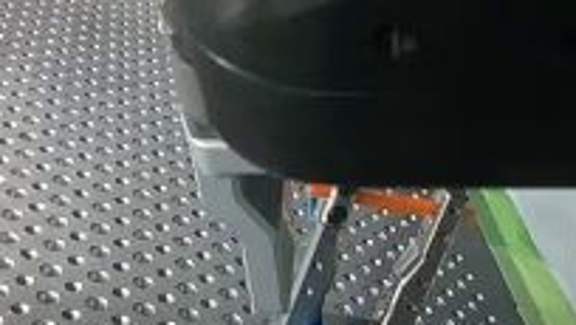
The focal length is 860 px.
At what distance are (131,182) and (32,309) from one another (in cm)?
12.8

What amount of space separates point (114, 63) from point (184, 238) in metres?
0.212

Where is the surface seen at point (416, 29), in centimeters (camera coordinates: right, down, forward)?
(1.2, -1.2, 7.8)

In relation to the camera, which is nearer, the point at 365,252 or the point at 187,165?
the point at 365,252

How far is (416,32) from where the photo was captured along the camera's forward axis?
78 millimetres

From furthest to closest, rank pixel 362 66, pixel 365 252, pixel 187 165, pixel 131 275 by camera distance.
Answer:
pixel 187 165 > pixel 365 252 > pixel 131 275 > pixel 362 66

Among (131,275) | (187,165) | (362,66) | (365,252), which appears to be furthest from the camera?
(187,165)

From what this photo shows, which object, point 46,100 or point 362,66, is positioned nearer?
point 362,66

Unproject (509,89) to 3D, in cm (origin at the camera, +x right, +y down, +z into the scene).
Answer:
(2.1, -0.7, 8.1)

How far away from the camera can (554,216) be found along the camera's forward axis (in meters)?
0.622

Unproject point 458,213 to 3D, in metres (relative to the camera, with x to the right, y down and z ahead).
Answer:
(0.037, 0.011, 0.185)

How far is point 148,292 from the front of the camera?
1.310ft

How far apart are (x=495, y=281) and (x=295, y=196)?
0.132 m

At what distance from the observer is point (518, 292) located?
1.634 ft

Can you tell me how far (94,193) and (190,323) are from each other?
10.9cm

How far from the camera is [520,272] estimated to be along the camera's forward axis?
521 mm

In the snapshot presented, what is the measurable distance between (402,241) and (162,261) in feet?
0.515

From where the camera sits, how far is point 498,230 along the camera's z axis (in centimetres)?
56.7

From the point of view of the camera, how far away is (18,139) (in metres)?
0.489

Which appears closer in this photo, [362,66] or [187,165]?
[362,66]

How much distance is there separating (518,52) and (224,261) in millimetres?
370

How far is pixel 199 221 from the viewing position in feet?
1.530

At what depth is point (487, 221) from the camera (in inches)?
22.58
